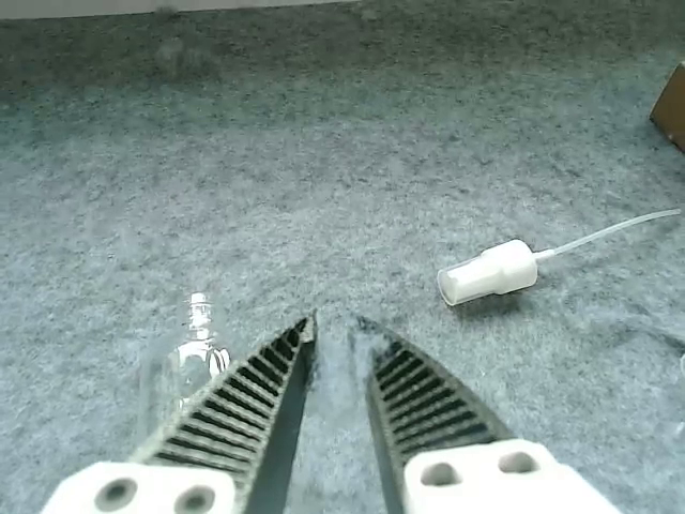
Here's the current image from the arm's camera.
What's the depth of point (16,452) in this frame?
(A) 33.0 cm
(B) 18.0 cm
(B) 18.0 cm
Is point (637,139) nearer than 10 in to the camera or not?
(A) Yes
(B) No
(B) No
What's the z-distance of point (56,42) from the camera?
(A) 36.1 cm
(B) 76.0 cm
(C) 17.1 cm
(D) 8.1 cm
(A) 36.1 cm
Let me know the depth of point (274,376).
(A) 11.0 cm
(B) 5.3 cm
(A) 11.0 cm
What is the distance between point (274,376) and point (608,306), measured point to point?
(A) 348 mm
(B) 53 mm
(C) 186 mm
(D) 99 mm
(C) 186 mm
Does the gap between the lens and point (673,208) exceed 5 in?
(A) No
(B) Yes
(B) Yes
